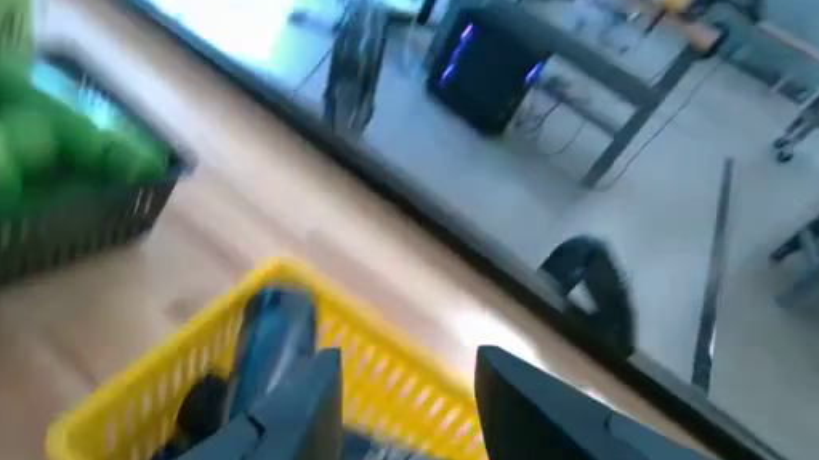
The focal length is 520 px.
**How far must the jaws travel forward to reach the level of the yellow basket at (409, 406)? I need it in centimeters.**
8.7 cm

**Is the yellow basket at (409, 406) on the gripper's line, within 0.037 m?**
no

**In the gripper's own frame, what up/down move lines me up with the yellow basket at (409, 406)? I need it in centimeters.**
down 7.1 cm

